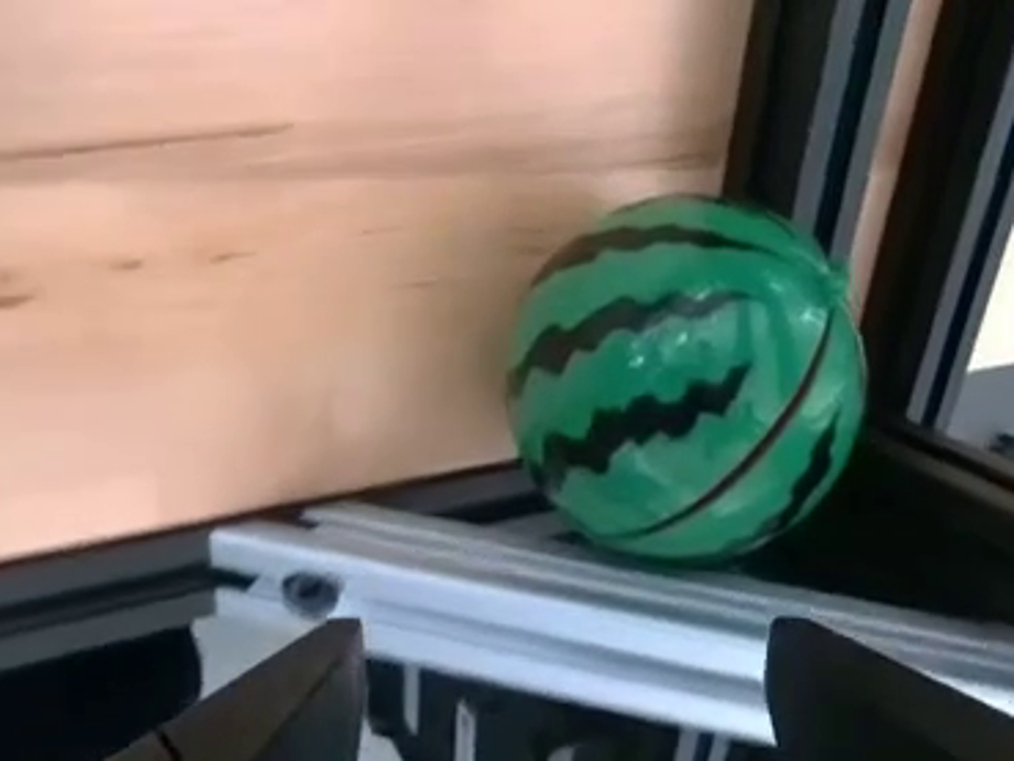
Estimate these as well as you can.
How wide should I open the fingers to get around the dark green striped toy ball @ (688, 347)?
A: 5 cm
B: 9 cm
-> A
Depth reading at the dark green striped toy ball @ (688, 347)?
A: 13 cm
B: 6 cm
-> A
